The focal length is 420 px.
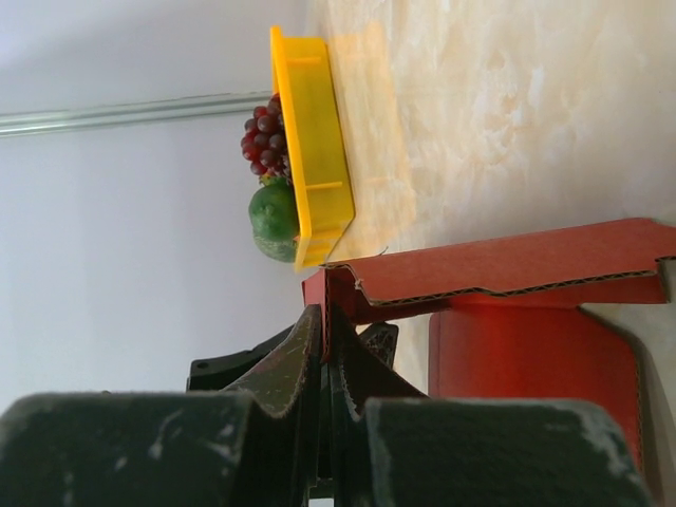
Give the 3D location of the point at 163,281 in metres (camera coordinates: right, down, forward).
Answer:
(-0.330, 0.046, 0.779)

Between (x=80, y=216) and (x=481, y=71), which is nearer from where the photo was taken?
(x=481, y=71)

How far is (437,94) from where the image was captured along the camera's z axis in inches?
8.22

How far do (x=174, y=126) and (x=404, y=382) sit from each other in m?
0.85

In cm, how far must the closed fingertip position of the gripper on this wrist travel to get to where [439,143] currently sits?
11.8

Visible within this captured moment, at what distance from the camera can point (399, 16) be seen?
9.59 inches

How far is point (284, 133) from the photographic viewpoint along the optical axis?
0.48m

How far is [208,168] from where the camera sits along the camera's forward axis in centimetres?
81.2

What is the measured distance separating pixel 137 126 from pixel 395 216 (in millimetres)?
695

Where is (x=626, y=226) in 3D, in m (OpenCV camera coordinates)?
(0.074, -0.008, 0.105)

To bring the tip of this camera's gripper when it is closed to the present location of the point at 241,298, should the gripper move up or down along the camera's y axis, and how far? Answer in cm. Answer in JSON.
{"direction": "down", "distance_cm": 5.9}

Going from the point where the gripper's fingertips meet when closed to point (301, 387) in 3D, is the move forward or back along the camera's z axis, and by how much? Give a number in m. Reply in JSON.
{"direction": "back", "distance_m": 0.071}

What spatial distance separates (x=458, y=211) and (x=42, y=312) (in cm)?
81.6

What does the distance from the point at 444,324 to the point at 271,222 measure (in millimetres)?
255

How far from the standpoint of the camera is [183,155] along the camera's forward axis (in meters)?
0.81

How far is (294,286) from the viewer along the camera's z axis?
0.81m

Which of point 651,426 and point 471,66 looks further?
point 471,66

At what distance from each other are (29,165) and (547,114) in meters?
0.92

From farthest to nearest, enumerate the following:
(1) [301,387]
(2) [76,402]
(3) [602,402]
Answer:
1. (3) [602,402]
2. (1) [301,387]
3. (2) [76,402]

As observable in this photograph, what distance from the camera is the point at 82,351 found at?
0.75 m

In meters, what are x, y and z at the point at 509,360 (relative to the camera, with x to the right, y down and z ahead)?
(0.072, 0.043, 0.172)

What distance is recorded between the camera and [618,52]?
0.338ft

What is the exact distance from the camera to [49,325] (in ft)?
2.44

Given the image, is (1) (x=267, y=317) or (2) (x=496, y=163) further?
(1) (x=267, y=317)

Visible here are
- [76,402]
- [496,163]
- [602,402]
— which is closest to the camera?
[76,402]

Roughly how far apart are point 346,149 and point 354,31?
0.13 meters

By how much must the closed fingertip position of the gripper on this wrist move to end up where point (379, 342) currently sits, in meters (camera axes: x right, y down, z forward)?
(0.026, 0.025, 0.070)
